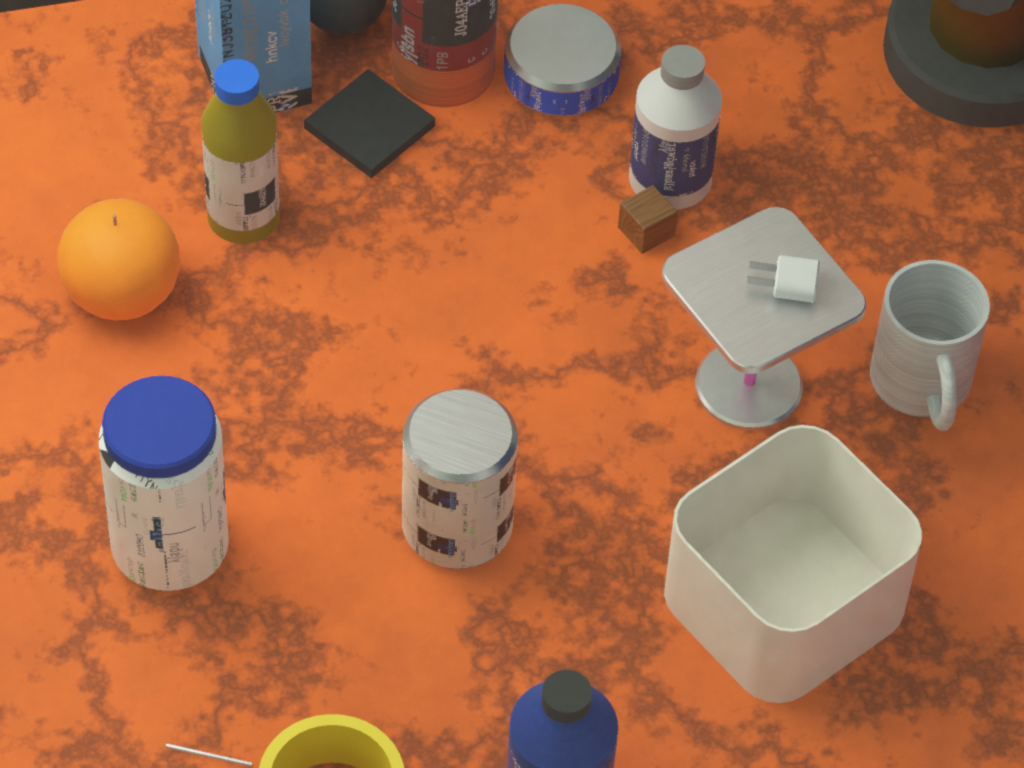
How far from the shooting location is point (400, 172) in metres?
2.475

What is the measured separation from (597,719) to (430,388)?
0.359 meters

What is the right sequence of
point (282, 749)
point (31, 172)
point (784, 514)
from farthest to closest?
point (31, 172) > point (784, 514) > point (282, 749)

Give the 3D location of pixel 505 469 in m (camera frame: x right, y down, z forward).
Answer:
(-0.004, 0.055, 2.206)

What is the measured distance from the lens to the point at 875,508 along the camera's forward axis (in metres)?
2.247

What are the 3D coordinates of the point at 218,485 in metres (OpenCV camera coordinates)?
(-0.187, 0.065, 2.201)

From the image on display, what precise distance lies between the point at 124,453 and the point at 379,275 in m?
0.331

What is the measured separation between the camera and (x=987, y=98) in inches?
98.00

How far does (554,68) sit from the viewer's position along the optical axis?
8.171 ft

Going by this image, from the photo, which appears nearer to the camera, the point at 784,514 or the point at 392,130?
the point at 784,514

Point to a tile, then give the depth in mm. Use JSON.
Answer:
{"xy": [369, 123], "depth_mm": 2487}

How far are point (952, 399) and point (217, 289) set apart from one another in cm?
51.8

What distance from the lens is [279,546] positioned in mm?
2287

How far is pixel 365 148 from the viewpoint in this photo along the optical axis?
2.474m

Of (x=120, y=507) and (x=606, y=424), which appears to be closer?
(x=120, y=507)

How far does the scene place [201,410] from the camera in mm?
2171

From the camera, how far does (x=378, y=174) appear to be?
8.114ft

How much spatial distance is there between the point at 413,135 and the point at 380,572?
0.367 meters
